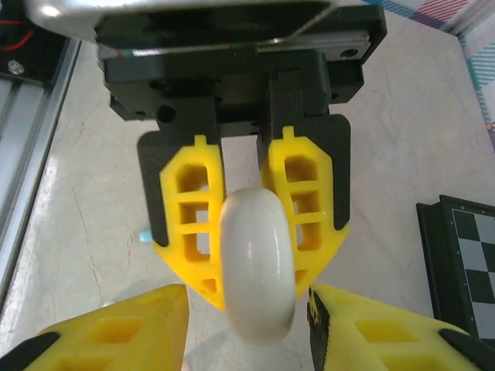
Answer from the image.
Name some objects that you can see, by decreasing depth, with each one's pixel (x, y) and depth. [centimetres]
black checkered board: [475, 229], 41.4 cm
small blue object: [145, 236], 30.2 cm

